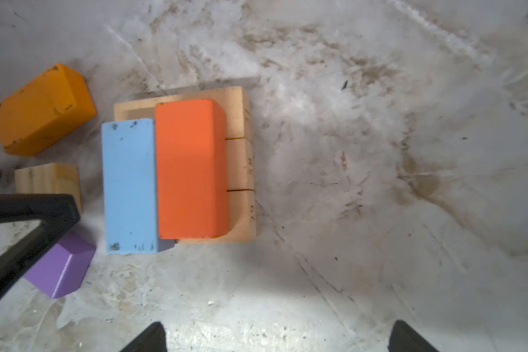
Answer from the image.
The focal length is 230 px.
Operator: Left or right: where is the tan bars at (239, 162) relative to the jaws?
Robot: Left for the tan bars at (239, 162).
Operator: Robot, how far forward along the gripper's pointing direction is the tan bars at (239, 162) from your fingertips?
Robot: Approx. 2.1in.
